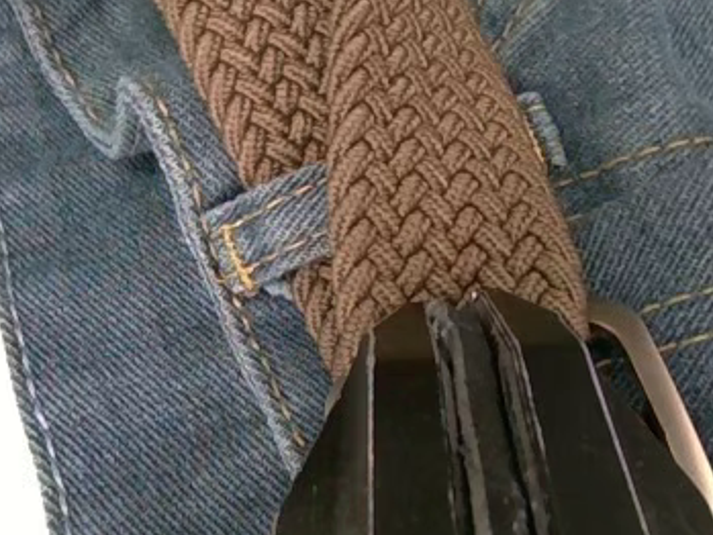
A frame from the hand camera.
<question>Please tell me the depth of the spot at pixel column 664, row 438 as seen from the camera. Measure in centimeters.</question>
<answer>8.8</answer>
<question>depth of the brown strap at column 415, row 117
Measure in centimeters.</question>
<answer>10.0</answer>
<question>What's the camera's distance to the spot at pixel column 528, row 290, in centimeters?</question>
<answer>9.4</answer>
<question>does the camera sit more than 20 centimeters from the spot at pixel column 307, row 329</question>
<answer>no</answer>
